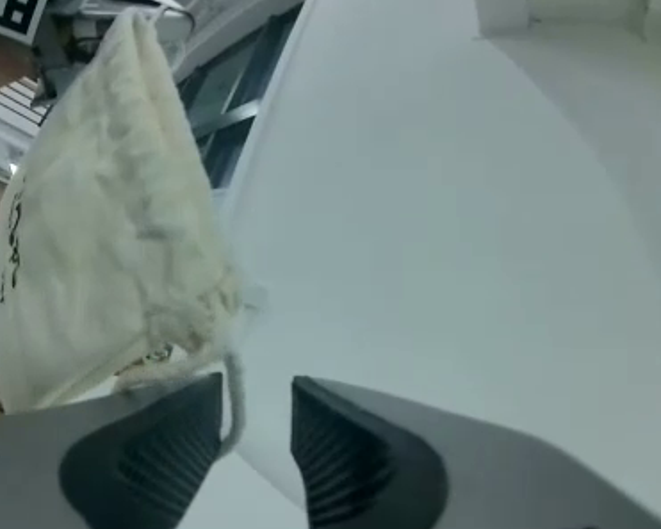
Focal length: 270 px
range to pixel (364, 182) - 36 inches
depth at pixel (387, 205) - 34 inches
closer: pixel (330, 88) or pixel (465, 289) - Pixel (465, 289)
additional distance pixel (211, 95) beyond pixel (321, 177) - 82 inches
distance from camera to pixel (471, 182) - 30 inches
